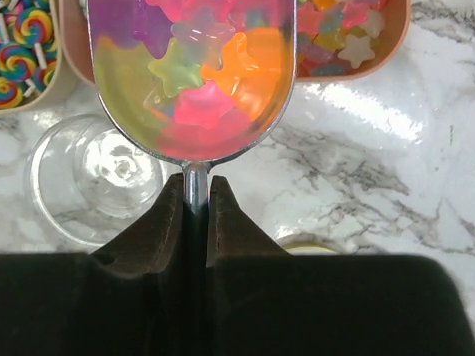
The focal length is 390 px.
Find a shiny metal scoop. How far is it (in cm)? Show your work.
Location: (162, 112)
Edge pixels: (95, 77), (295, 77)
Size in pixels = 295 − 95 = 200 px
Physical size ≈ 5.6 cm
Depth = focal length × physical size ÷ size in pixels = 390 × 5.6 ÷ 200 = 10.9 cm
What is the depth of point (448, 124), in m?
0.27
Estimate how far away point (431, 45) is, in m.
0.26
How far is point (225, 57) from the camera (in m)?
0.11
